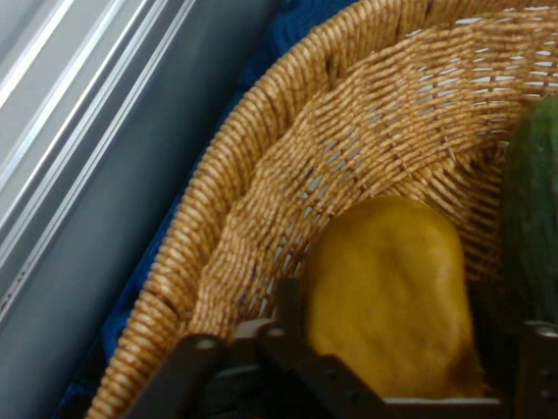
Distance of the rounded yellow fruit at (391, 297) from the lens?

The rounded yellow fruit at (391, 297) sits about 17.4 centimeters away.

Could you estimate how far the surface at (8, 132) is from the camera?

Close to 34.1 centimeters.

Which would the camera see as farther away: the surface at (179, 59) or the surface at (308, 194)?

I'd go with the surface at (179, 59).

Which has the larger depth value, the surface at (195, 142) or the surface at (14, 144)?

The farther one is the surface at (195, 142).

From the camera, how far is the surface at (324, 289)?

I'd say 18.2 centimeters.

